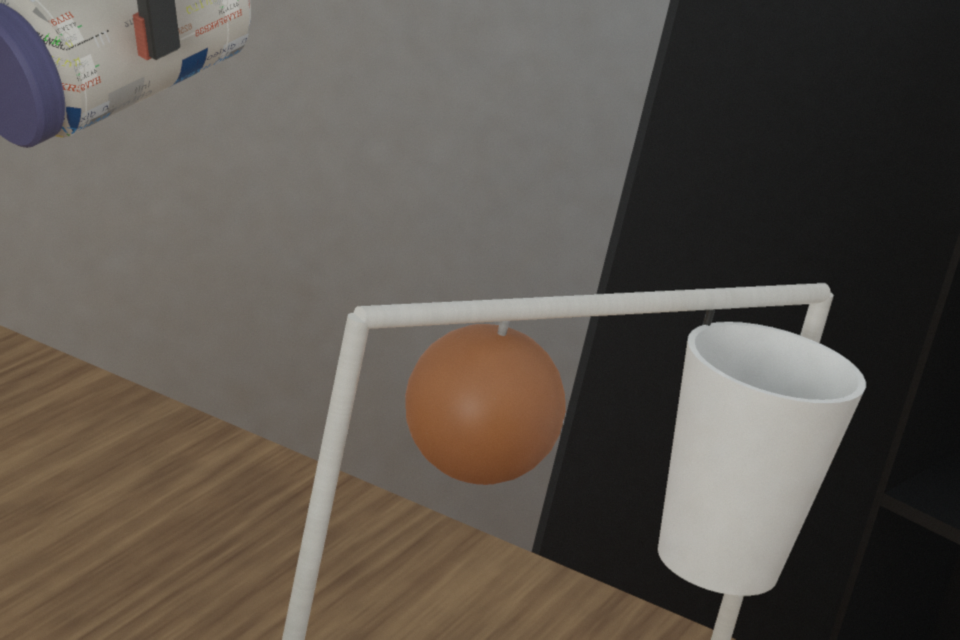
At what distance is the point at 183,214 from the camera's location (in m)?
2.89

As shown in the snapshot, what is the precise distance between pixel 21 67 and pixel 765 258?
1223mm

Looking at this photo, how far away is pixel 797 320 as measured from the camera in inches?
81.35

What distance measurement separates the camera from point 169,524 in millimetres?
1279

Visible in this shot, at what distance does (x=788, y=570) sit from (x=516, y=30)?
3.132 ft

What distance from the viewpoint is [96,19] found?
903 millimetres

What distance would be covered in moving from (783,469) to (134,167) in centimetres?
209.7

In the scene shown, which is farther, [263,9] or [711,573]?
[263,9]

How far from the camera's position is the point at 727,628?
3.273 feet

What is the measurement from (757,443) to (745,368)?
0.07 metres

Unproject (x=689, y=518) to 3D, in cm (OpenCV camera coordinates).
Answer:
(9.0, 8.5, 88.6)

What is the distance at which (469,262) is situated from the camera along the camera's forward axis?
297.3 cm

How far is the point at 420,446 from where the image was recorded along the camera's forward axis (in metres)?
0.84

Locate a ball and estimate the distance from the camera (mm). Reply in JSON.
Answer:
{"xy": [485, 404], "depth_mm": 822}

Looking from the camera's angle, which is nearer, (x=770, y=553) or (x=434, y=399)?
(x=434, y=399)

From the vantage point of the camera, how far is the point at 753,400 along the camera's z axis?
33.40 inches

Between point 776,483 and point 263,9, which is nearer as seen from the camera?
point 776,483

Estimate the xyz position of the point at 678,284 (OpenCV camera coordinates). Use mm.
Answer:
(190, -34, 1979)
